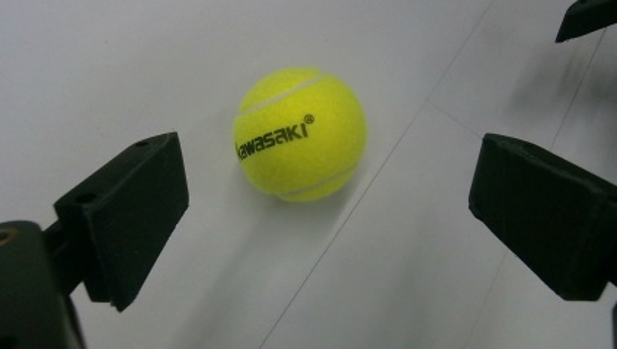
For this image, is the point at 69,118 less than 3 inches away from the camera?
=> no
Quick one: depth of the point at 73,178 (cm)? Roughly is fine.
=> 17 centimeters
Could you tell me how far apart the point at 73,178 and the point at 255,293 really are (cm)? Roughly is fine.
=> 12 centimeters
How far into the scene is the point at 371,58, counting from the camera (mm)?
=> 230 millimeters
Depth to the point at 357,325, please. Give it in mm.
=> 168 millimeters
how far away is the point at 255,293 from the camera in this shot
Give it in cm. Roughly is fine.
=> 17 centimeters
